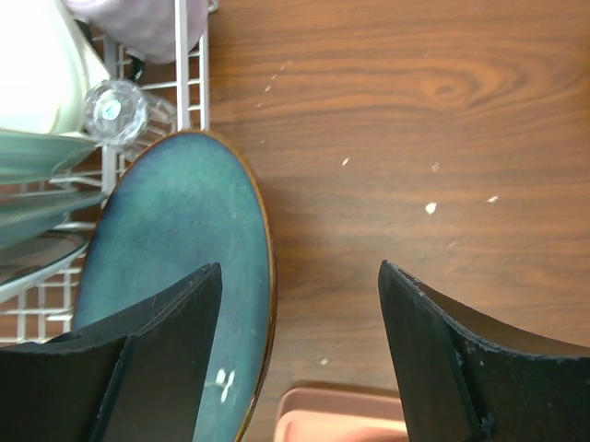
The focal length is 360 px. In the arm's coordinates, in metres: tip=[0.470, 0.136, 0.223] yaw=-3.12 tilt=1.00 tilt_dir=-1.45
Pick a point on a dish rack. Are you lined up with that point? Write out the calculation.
Dish rack: at (38, 315)
Going straight down, the gripper lands at: (333, 268)
Gap right in the image ≈ -0.300 m
Gap up in the image ≈ -0.048 m
Image right, in the arm's axes = (cos(yaw), sin(yaw)) = (cos(-3.12), sin(-3.12)) = (-1.000, -0.022)
Image up, in the arm's axes = (-sin(yaw), cos(yaw)) = (0.022, -1.000)
Move = gap right × image right + gap up × image up = -0.300 × (-1.000, -0.022) + (-0.048) × (0.022, -1.000) = (0.299, 0.055) m
New position = tip + move = (0.470, 0.136) + (0.299, 0.055) = (0.769, 0.191) m
Distance to move = √(0.299² + 0.055²) = 0.304 m
Lined up (within 0.02 m)? 0.304 ≥ 0.02, so no
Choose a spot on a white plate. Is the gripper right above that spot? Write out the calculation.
White plate: at (28, 262)
Going straight down, the gripper lands at: (333, 268)
Gap right in the image ≈ -0.199 m
Gap up in the image ≈ 0.004 m
Image right, in the arm's axes = (cos(yaw), sin(yaw)) = (cos(-3.12), sin(-3.12)) = (-1.000, -0.022)
Image up, in the arm's axes = (-sin(yaw), cos(yaw)) = (0.022, -1.000)
Move = gap right × image right + gap up × image up = -0.199 × (-1.000, -0.022) + 0.004 × (0.022, -1.000) = (0.199, 0.000) m
New position = tip + move = (0.470, 0.136) + (0.199, 0.000) = (0.669, 0.136) m
Distance to move = √(0.199² + 0.000²) = 0.199 m
Lined up (within 0.02 m)? 0.199 ≥ 0.02, so no
